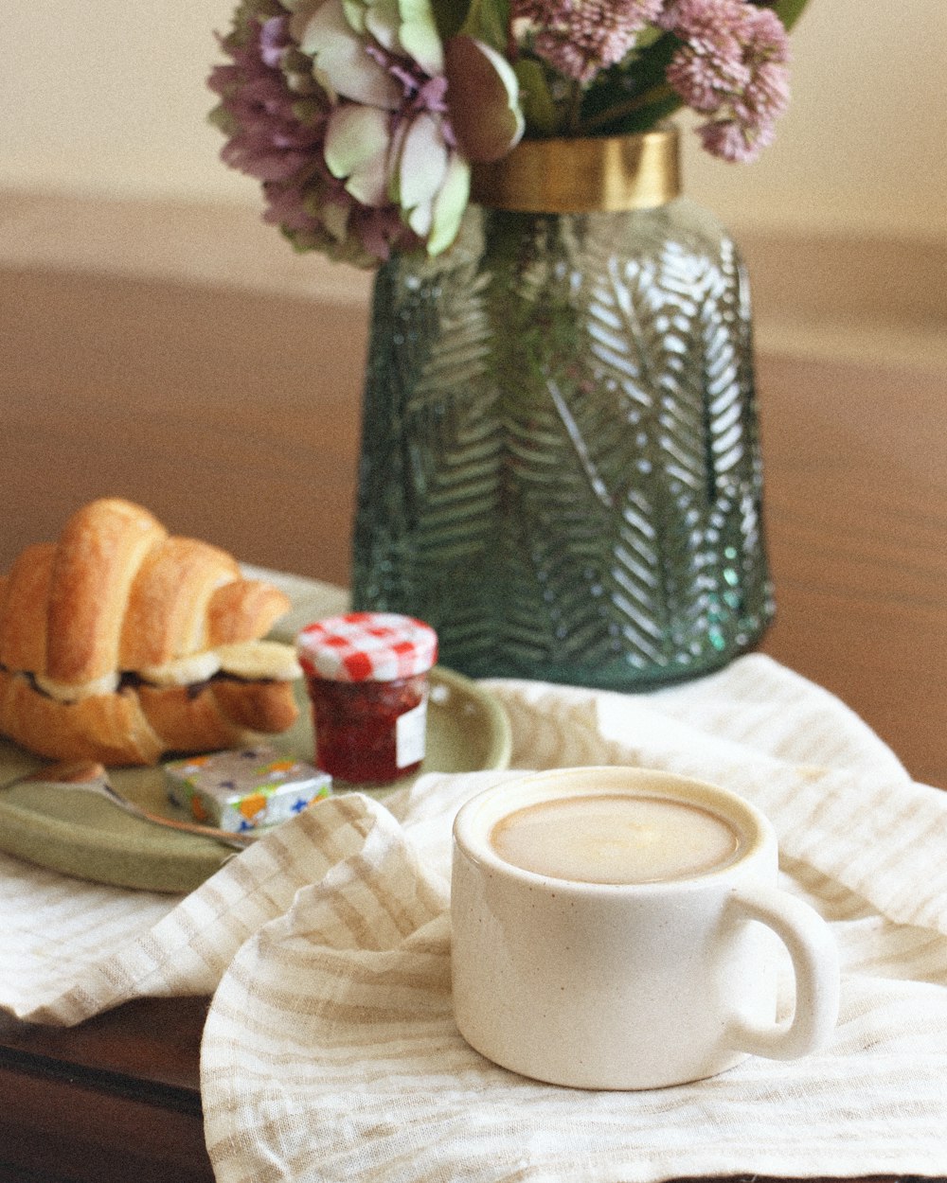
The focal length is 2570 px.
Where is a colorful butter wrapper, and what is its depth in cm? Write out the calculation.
Pixel: (244, 788)
Endpoints: (169, 786), (330, 788)
Size in the image = sqrt((330 - 169)**2 + (788 - 786)**2) = 161 px
Actual size ~ 4.9 cm
Depth = focal length * actual size / size in the image = 2570 * 4.9 / 161 = 78.2 cm
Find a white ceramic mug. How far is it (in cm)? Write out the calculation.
Pixel: (633, 949)
Endpoints: (451, 917), (834, 980)
Size in the image = sqrt((834 - 451)**2 + (980 - 917)**2) = 388 px
Actual size ~ 9.5 cm
Depth = focal length * actual size / size in the image = 2570 * 9.5 / 388 = 62.9 cm
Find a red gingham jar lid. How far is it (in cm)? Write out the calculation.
Pixel: (367, 647)
Endpoints: (297, 648), (436, 644)
Size in the image = sqrt((436 - 297)**2 + (648 - 644)**2) = 139 px
Actual size ~ 4.4 cm
Depth = focal length * actual size / size in the image = 2570 * 4.4 / 139 = 81.4 cm
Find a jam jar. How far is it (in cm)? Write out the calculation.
Pixel: (368, 692)
Endpoints: (366, 611), (370, 782)
Size in the image = sqrt((370 - 366)**2 + (782 - 611)**2) = 171 px
Actual size ~ 5.4 cm
Depth = focal length * actual size / size in the image = 2570 * 5.4 / 171 = 81.2 cm
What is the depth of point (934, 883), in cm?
73.5
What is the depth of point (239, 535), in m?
1.061
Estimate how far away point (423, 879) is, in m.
0.708
